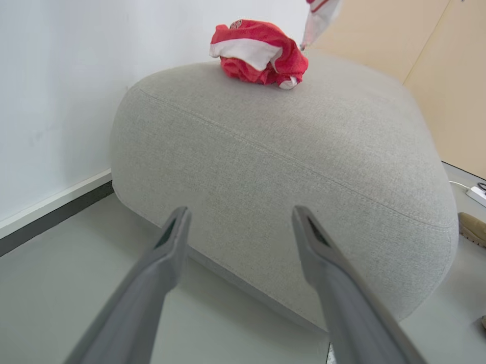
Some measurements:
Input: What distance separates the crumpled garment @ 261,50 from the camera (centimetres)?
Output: 35.1 centimetres
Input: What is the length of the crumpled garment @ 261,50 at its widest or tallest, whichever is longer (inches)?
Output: 6.3 inches
